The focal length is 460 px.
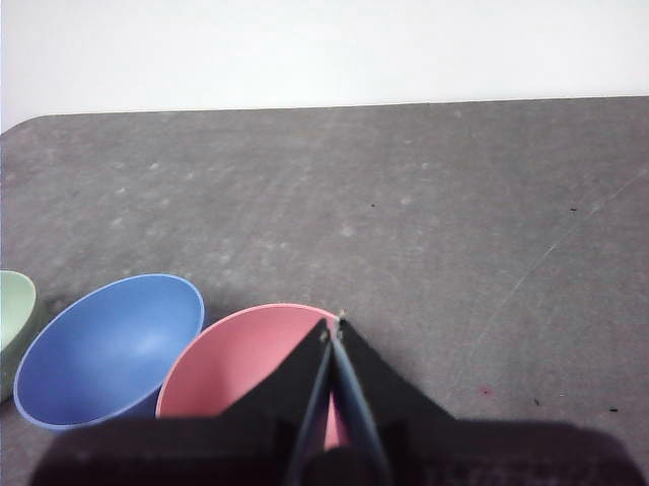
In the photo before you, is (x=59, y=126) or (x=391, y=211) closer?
(x=391, y=211)

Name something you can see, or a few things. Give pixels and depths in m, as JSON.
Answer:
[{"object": "red bowl", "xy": [238, 366], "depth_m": 0.360}, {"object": "blue ridged bowl", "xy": [106, 349], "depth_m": 0.411}]

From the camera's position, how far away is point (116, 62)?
82.5 centimetres

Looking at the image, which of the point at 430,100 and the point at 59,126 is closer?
the point at 430,100

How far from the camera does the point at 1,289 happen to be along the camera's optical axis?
1.467 ft

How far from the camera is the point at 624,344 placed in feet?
1.228

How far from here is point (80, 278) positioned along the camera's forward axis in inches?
20.82

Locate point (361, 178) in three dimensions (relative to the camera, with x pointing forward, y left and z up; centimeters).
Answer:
(61.0, -3.9, 8.5)

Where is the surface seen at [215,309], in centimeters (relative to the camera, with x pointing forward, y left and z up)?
(46.5, 11.9, -6.9)

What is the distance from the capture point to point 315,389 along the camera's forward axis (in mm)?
92

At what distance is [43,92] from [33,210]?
0.370m

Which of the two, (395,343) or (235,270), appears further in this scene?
(235,270)

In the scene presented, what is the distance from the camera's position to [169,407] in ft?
0.995

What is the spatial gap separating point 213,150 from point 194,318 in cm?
39.9

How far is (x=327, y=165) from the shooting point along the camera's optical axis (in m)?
0.647

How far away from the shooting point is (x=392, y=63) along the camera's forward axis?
2.391 ft

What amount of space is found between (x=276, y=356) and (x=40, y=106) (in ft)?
2.802

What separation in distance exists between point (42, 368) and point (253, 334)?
0.550ft
